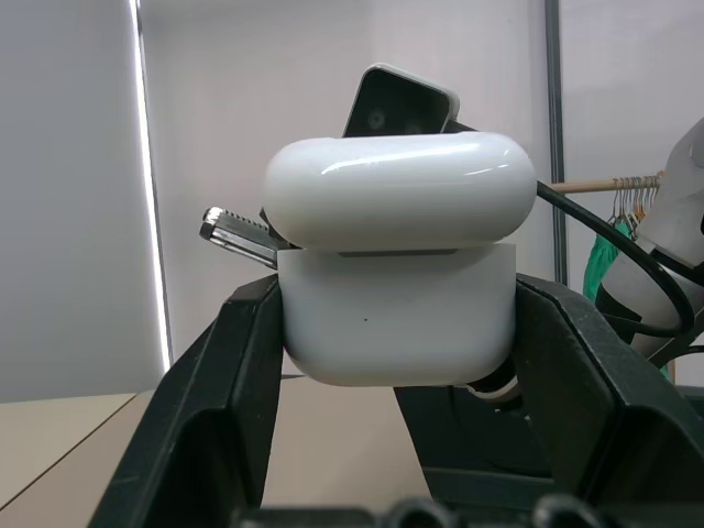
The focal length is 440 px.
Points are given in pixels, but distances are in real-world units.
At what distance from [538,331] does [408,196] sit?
1.41 inches

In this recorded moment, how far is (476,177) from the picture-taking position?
0.072 meters

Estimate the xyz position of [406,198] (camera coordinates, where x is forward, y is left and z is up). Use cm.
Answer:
(7.3, -0.9, 1.1)

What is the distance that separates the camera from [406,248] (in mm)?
81

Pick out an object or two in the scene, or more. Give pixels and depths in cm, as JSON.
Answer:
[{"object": "white case", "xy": [395, 279], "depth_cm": 8.7}]

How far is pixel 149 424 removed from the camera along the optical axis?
6.0 cm

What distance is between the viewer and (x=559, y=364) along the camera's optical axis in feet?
0.231

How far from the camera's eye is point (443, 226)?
0.075 m

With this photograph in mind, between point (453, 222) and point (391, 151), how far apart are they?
1.6cm

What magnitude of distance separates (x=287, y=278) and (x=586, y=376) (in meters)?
0.057

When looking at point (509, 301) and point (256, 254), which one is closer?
point (509, 301)

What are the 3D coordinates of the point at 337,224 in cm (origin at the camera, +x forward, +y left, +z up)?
(7.6, 0.2, 0.7)

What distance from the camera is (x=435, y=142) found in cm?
7.5

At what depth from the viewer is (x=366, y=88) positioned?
176 millimetres

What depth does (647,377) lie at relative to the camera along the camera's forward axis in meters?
0.061
